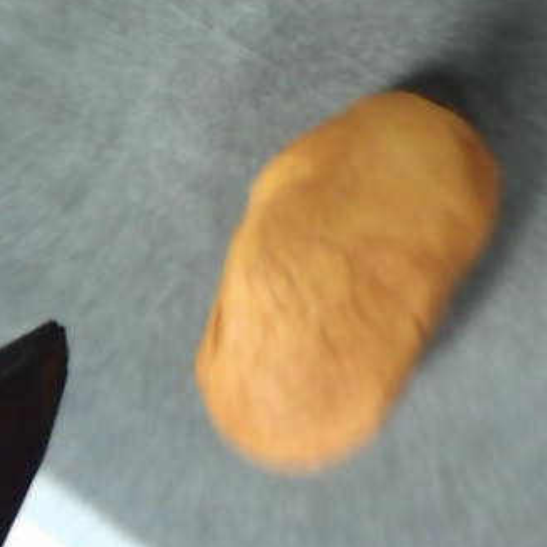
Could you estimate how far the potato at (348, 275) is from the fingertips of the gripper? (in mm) 33 mm.
